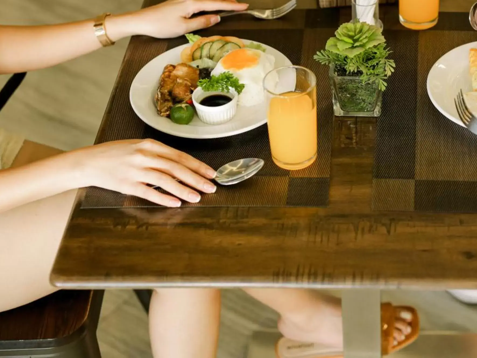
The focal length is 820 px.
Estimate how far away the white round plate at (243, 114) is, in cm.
132.5
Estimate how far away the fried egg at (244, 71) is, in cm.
135.4
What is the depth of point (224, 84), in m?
1.327
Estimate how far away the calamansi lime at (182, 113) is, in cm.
130.8
